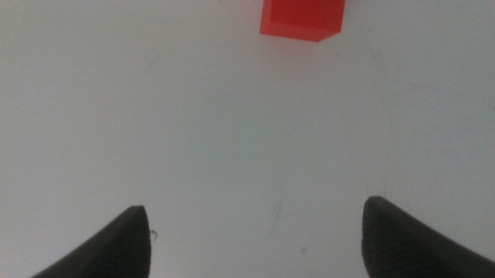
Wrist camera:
> Horizontal alignment with the red cube requires moving which way, left or right?
right
> With 6 cm more along my pointing direction, would I still be short of the red cube? Yes or no?
yes
> What's the vertical misalignment between the gripper heading and the red cube, seen in the wrist cam?
5.9 cm up
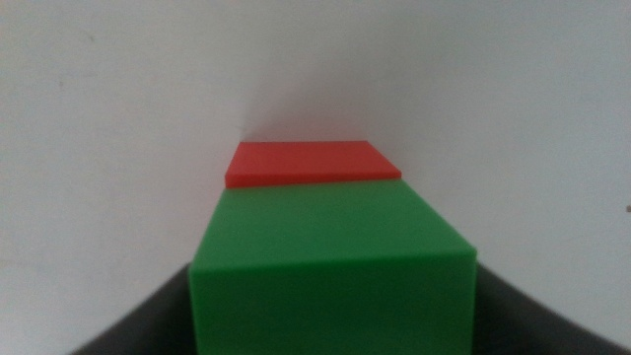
> What's the vertical misalignment between the gripper heading and the green cube, seen in the wrist cam?
2.5 cm up
